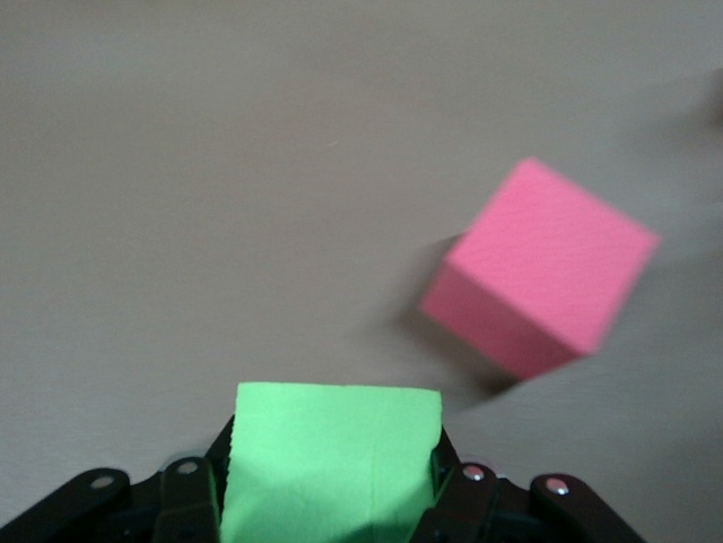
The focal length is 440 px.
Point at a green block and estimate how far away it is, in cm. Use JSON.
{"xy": [330, 464], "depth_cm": 11.6}
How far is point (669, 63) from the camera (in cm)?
28.6
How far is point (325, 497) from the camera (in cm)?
11.3
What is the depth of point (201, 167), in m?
0.24
